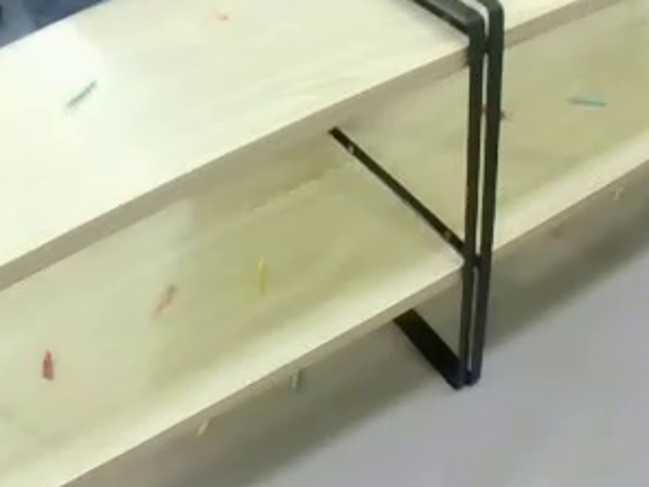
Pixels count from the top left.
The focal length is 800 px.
A string stretched from the shelves at (x=251, y=51) to the point at (x=542, y=189) would measure 26.6 cm.
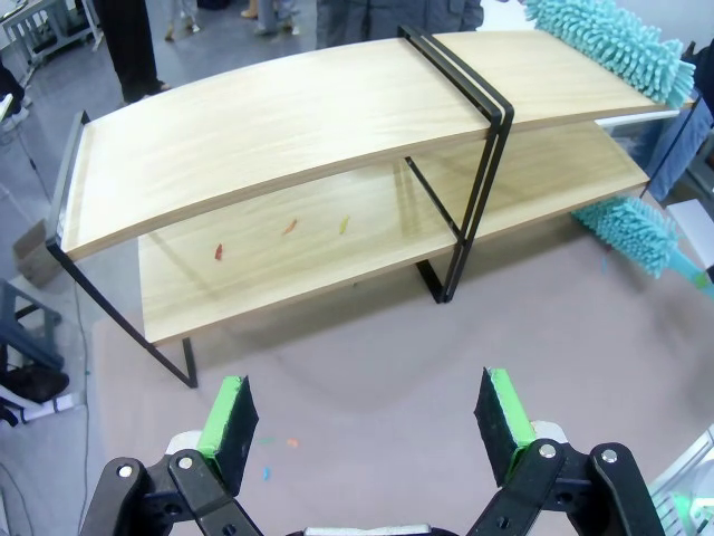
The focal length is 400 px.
A string stretched from the point at (x=205, y=299) to the shelves at (x=290, y=123) would measure 23.3 cm.
